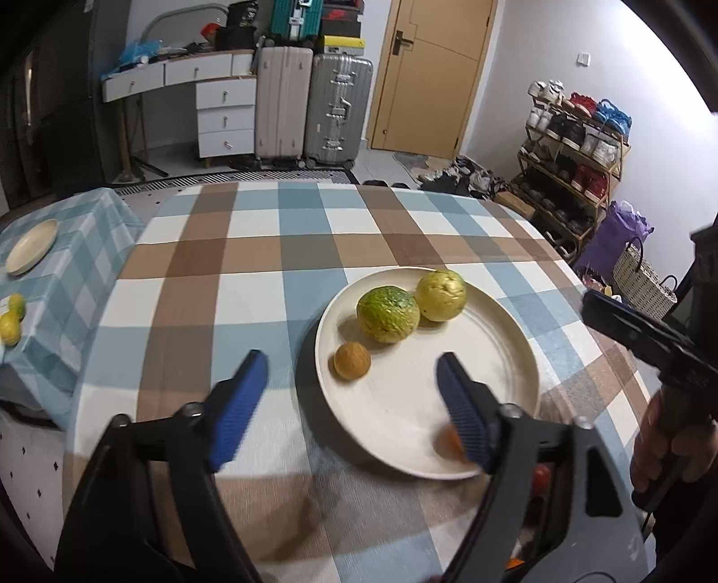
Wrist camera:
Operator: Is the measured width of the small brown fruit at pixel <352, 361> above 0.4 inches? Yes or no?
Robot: yes
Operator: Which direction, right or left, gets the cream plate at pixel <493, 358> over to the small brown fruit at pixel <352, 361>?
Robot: left
